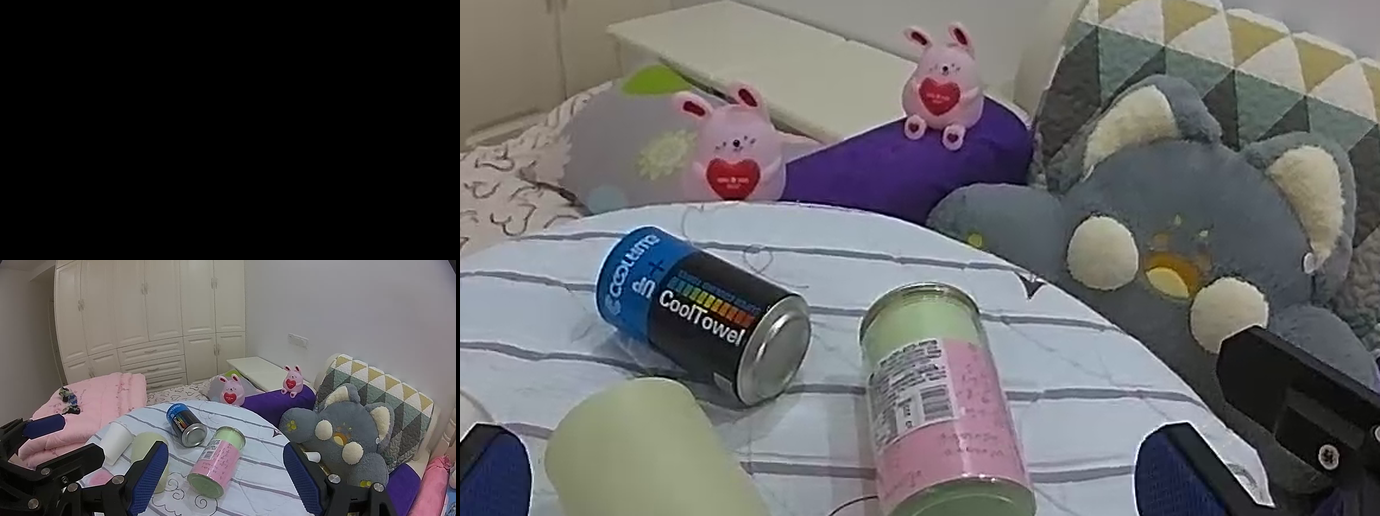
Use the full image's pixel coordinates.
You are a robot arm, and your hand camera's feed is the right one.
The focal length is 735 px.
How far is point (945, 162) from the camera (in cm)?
96.3
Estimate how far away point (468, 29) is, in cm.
178.8
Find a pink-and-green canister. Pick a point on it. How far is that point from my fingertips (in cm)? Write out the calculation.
Where the fingertips would meet: at (825, 410), depth ≈ 13.1 cm
Pink-and-green canister: at (940, 424), depth ≈ 29.7 cm
Ahead = object depth − fingertip depth = 29.7 − 13.1 = 16.6 cm
Right of the fingertips ≈ 4.8 cm
Down from the fingertips ≈ 5.1 cm
Distance = √(ahead² + right² + down²) = √(16.6² + 4.8² + 5.1²) = 18.0 cm
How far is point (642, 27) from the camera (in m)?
1.745
